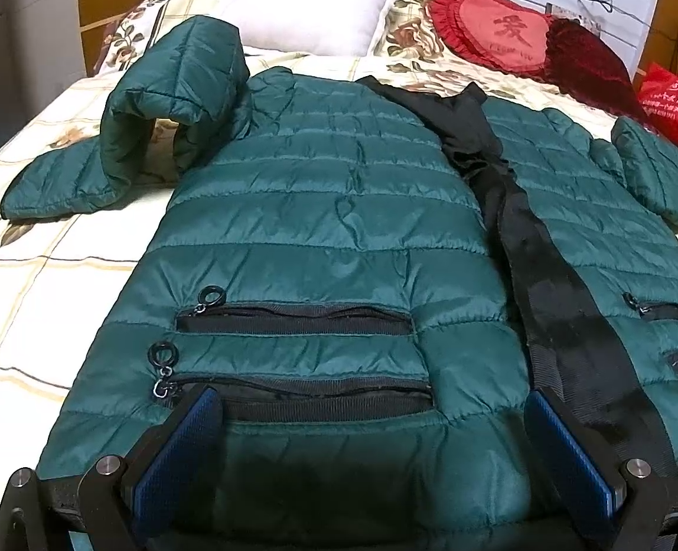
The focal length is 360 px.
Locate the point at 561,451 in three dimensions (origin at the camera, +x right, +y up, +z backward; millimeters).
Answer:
(59, -48, -77)

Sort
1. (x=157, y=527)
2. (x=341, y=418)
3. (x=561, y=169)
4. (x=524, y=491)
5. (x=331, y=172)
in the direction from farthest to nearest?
(x=561, y=169)
(x=331, y=172)
(x=341, y=418)
(x=524, y=491)
(x=157, y=527)

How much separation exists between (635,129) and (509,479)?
0.466m

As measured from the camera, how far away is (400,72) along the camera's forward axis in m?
0.572

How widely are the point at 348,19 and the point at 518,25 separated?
0.597 metres

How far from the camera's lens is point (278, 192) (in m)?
0.223

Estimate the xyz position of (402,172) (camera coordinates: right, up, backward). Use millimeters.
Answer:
(44, 73, -250)

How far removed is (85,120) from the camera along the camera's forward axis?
41.3cm

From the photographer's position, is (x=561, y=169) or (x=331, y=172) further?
(x=561, y=169)

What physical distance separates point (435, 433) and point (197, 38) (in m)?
0.319

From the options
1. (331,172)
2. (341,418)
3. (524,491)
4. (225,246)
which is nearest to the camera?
(524,491)

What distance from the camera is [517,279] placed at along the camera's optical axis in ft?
0.552

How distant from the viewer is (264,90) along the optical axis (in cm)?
35.8

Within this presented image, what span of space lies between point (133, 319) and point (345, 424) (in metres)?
0.112

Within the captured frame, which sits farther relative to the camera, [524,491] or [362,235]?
[362,235]

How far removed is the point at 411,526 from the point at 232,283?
0.132 m

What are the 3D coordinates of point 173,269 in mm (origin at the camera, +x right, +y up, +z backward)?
(-87, 4, -177)

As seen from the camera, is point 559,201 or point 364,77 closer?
point 559,201

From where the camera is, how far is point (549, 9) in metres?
0.840

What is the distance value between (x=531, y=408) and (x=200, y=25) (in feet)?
1.170

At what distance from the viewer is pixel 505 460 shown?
10.5 centimetres

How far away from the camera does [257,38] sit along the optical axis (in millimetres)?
646

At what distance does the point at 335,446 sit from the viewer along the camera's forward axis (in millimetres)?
116
